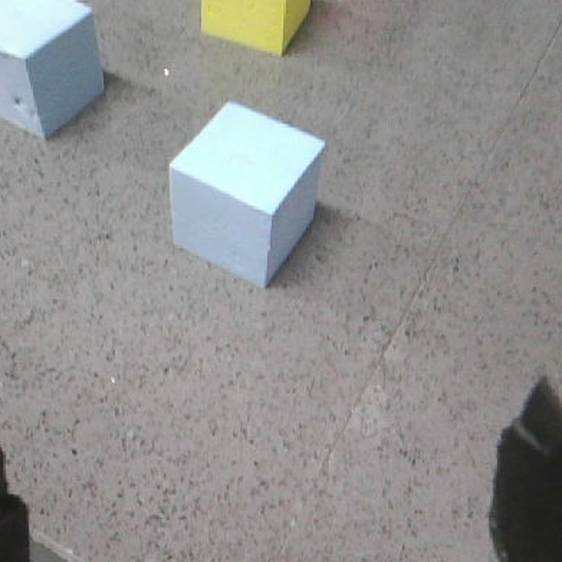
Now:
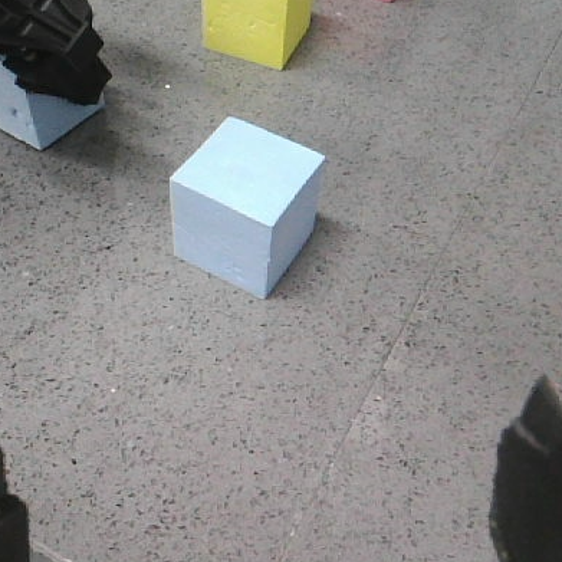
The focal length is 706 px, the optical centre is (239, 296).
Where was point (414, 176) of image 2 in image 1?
[415, 163]
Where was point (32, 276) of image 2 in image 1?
[31, 265]
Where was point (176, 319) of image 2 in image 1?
[175, 308]
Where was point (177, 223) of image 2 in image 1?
[177, 212]
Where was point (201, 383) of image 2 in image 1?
[201, 372]
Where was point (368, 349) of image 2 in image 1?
[368, 339]
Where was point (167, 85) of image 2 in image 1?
[166, 71]
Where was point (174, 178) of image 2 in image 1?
[173, 166]
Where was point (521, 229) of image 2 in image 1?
[521, 217]
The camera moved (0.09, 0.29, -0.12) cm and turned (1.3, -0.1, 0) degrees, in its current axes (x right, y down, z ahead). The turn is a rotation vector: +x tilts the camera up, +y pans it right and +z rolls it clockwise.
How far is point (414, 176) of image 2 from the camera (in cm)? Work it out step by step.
In image 1: (415, 163)
Lens distortion: small
Corrected for the turn = (415, 163) rotated by (-1.3, 0.1, 0) degrees = (416, 179)
Shift in y = 179 − 176 = 3 px, too small to triangulate
Depth by eye ≈ 44.6 cm
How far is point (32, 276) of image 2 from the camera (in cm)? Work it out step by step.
In image 1: (31, 265)
Lens distortion: small
Corrected for the turn = (31, 265) rotated by (-1.3, 0.1, 0) degrees = (32, 281)
Shift in y = 281 − 276 = 5 px, too small to triangulate
Depth by eye ≈ 38.7 cm
